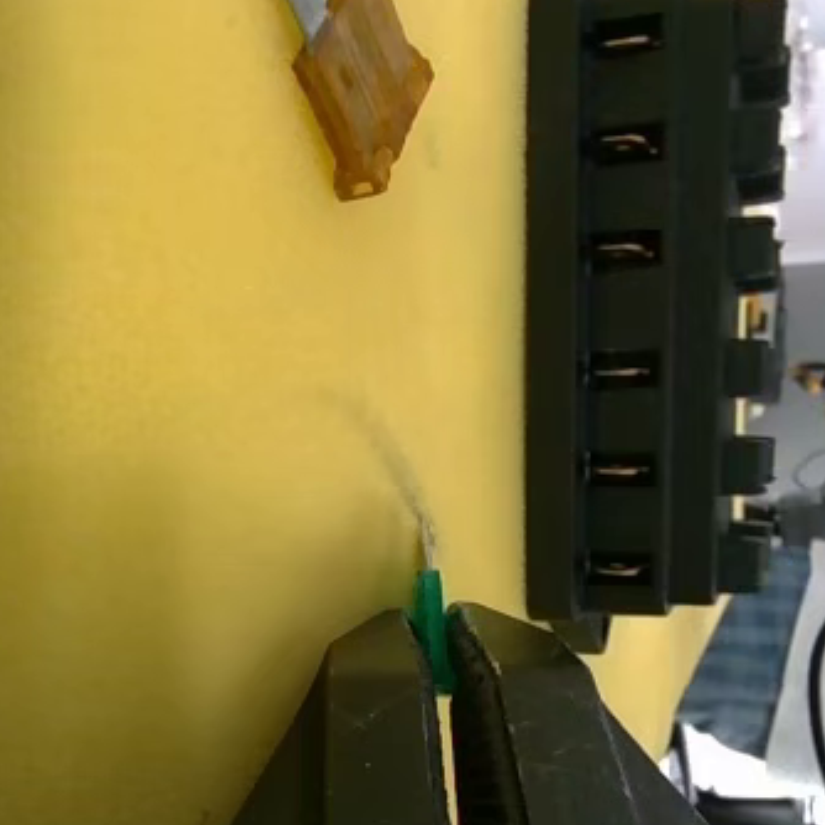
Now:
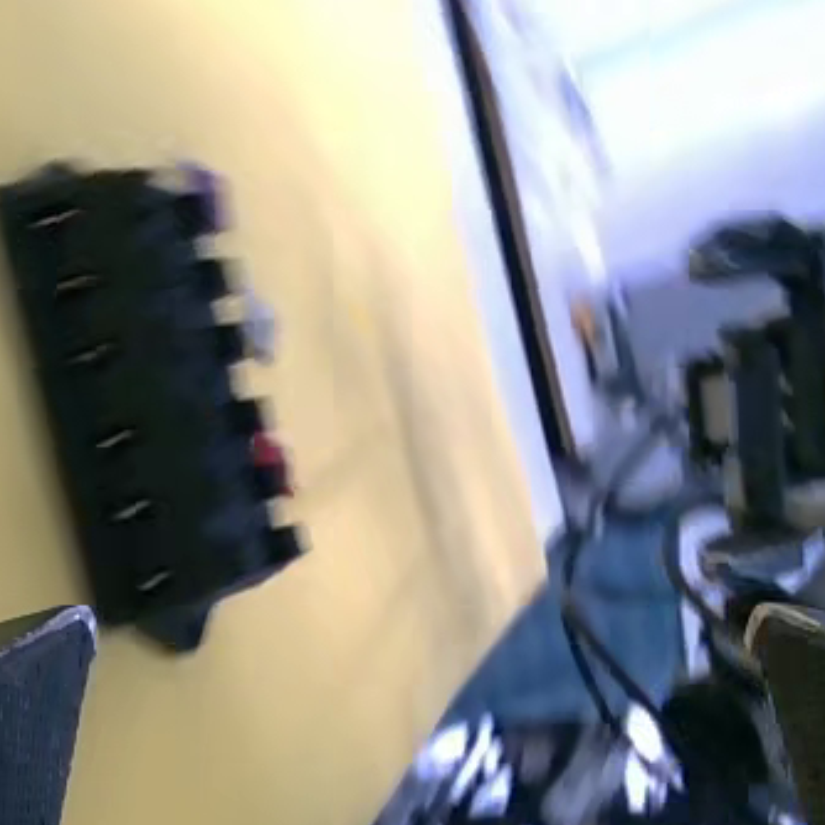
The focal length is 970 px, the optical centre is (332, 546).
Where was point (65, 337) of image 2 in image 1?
[595, 202]
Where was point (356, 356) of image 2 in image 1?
hidden
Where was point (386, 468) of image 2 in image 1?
hidden
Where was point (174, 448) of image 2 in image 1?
[691, 387]
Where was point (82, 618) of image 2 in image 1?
on the gripper
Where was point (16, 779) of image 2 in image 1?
on the gripper
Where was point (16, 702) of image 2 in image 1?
on the gripper
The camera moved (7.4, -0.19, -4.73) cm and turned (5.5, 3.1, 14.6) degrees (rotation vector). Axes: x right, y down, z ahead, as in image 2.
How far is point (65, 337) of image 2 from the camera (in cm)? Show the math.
In image 1: (595, 202)
Lens distortion: small
Corrected for the turn = (595, 202) rotated by (-5.5, -3.1, -14.6) degrees = (453, 260)
Parallax in x = 453 - 65 = 388 px
Pixels from centre = 453 - 332 = 121 px
Depth = (focal length · move right - pixels from centre · move ahead) / parallax = (970 · 7.4 - 121 · (-4.73)) / 388 = (7178 - (-572.33)) / 388 = 7750.33 / 388 = 20.0 cm
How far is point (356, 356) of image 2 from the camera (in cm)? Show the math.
In image 1: hidden, so can't triangulate
Estimated depth ≈ 37.3 cm
